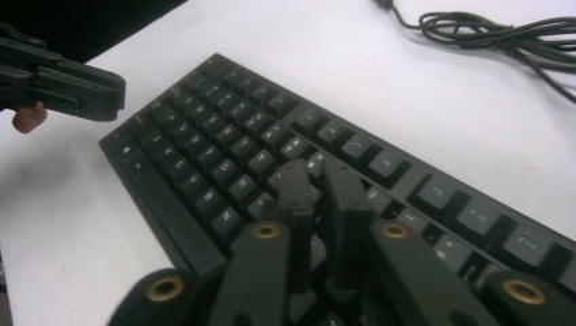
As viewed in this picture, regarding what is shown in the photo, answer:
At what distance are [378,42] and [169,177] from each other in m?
0.196

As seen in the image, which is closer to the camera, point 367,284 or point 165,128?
point 367,284

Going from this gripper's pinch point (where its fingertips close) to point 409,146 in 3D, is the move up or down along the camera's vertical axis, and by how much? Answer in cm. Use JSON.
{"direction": "up", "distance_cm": 1.9}

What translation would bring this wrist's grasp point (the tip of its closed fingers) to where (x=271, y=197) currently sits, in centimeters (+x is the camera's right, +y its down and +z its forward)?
(-1.8, 1.0, 4.8)

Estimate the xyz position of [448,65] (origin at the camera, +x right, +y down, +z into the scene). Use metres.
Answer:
(0.116, -0.071, 0.210)

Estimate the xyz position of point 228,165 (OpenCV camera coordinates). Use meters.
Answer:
(-0.036, 0.001, 0.183)

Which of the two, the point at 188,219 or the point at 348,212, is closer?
the point at 348,212

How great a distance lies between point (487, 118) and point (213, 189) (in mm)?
170

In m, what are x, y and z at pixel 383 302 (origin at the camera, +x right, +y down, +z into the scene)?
(0.021, 0.030, 0.064)

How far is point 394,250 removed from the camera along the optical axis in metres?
0.064

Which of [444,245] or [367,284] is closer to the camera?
[367,284]

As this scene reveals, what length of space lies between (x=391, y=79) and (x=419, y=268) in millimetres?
186

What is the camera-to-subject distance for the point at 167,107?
236 millimetres

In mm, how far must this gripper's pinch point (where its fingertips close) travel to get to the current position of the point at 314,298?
49

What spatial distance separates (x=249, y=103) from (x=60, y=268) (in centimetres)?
16.6

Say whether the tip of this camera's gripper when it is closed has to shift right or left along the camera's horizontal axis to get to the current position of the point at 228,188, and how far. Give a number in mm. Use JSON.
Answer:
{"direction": "left", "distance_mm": 43}

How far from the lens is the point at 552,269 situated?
10.7 centimetres

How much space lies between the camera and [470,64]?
0.206m

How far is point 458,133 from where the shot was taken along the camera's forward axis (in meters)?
0.175

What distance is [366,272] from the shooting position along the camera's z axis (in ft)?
0.245

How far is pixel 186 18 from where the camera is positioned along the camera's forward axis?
364 millimetres

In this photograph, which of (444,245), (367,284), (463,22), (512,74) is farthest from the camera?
(463,22)

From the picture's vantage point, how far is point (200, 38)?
324mm

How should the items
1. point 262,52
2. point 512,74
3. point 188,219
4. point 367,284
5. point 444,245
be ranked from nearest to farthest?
point 367,284
point 444,245
point 188,219
point 512,74
point 262,52

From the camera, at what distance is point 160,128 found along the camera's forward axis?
0.227 m

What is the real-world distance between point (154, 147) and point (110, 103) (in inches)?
1.56

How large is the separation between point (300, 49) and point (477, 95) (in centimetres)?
14.7
